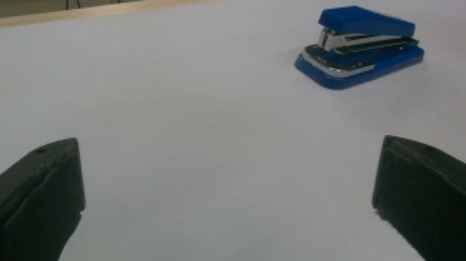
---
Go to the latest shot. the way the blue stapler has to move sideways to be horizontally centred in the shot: left.
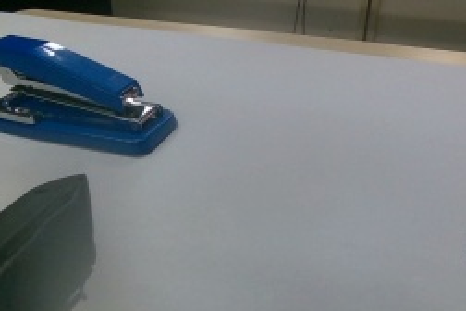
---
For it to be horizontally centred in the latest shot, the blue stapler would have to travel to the right.
